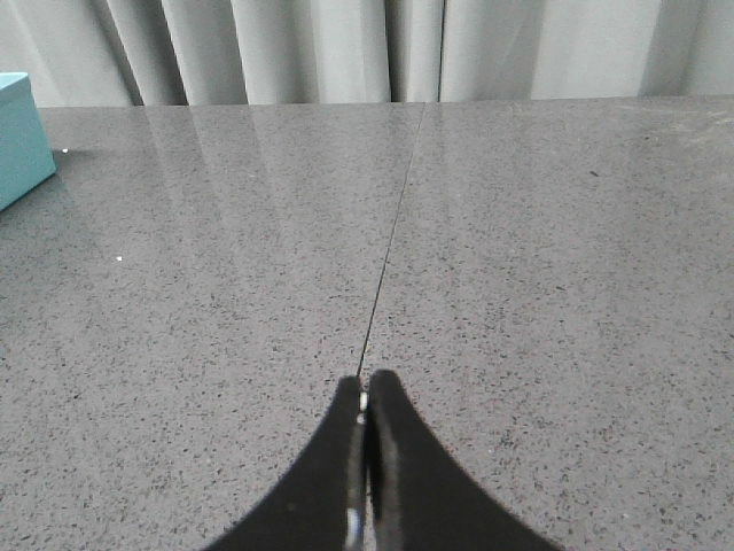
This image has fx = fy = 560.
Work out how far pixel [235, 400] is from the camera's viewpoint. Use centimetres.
Close to 32.4 centimetres.
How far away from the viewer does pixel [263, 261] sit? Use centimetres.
Around 43.5 centimetres.
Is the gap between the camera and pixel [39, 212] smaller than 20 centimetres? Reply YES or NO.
NO.
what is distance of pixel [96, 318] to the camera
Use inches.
The depth is 15.5 inches.
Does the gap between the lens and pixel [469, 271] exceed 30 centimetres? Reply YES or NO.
YES.
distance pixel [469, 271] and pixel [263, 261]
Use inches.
Around 6.2 inches, point to point.
